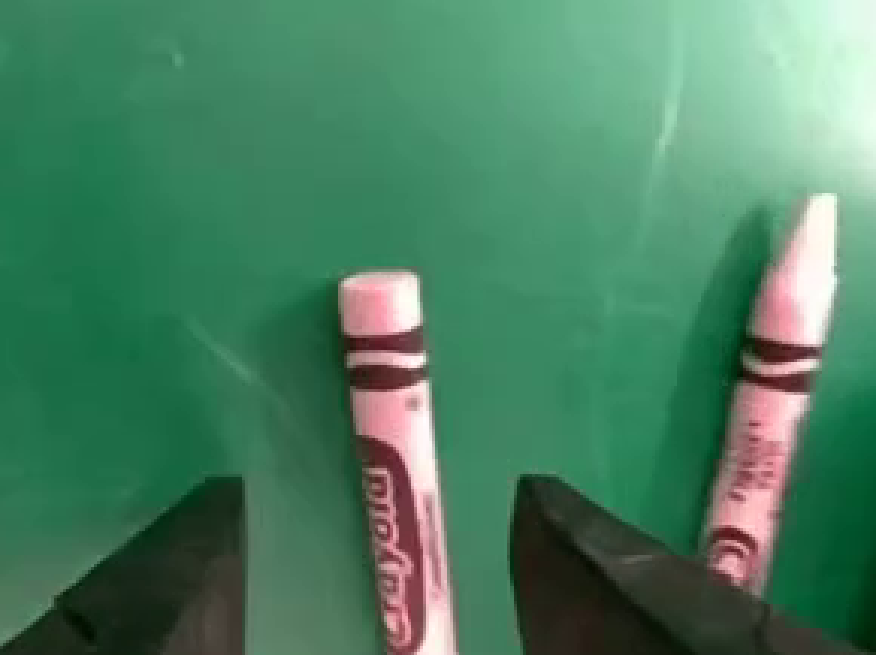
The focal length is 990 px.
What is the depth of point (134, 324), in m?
0.11
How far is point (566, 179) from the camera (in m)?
0.12
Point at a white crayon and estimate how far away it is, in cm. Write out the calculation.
Location: (780, 357)
Edges: (737, 380), (808, 397)
Size in pixels = √((808 - 737)² + (397 - 380)²) = 73 px
Real size ≈ 1.0 cm
Depth = focal length × real size / size in pixels = 990 × 1.0 / 73 = 13.6 cm
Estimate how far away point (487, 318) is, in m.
0.12
